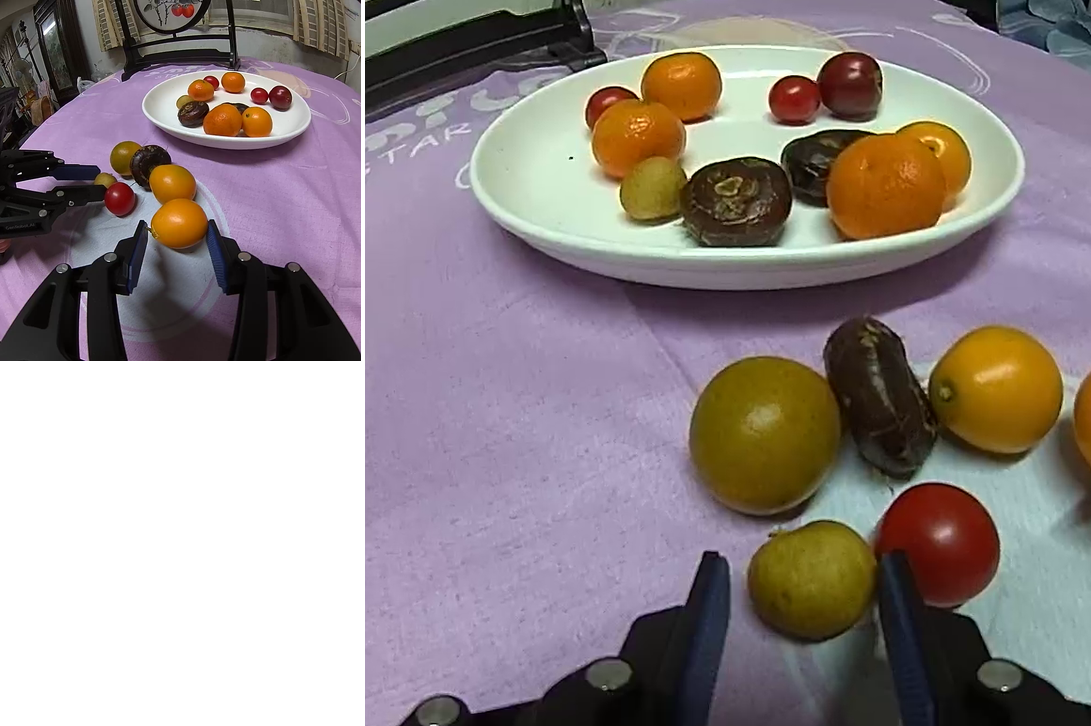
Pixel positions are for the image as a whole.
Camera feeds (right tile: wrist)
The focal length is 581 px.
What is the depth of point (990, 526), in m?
0.131
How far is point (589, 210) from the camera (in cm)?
22.8
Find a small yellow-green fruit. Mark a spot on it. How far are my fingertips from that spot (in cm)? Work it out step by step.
Where the fingertips would meet: at (801, 570), depth: about 13.1 cm
Small yellow-green fruit: at (810, 579), depth: about 12.0 cm
Forward = object depth - fingertip depth = 12.0 - 13.1 = -1.1 cm
Right of the fingertips: about 0.2 cm
Down from the fingertips: about -0.1 cm
Distance = sqrt(forward^2 + right^2 + down^2) = sqrt((-1.1)^2 + 0.2^2 + (-0.1)^2) = 1.1 cm
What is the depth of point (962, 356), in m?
0.152
